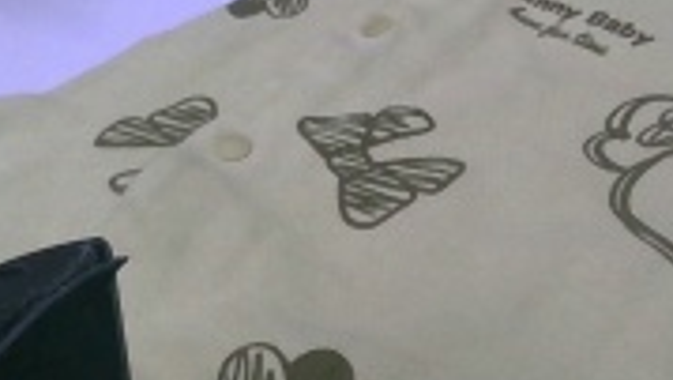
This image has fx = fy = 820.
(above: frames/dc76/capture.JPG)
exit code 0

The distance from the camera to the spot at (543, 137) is 19.5 cm.
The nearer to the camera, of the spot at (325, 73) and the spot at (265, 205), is the spot at (265, 205).
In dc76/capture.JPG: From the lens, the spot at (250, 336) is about 16.2 cm away.
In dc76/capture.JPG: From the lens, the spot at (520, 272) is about 16.5 cm away.
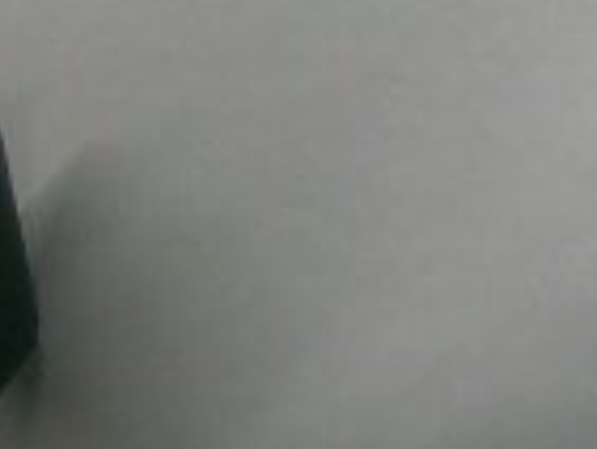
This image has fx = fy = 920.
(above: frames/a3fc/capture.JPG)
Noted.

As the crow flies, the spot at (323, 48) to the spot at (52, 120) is 2.9 cm.
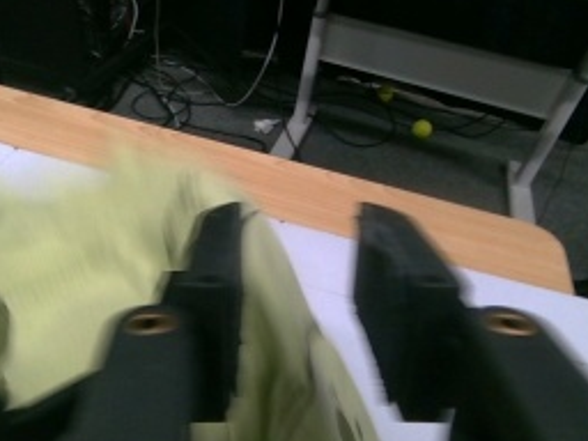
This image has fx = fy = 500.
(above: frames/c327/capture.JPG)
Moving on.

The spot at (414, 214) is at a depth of 38.1 cm.
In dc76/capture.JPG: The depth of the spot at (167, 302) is 17.0 cm.
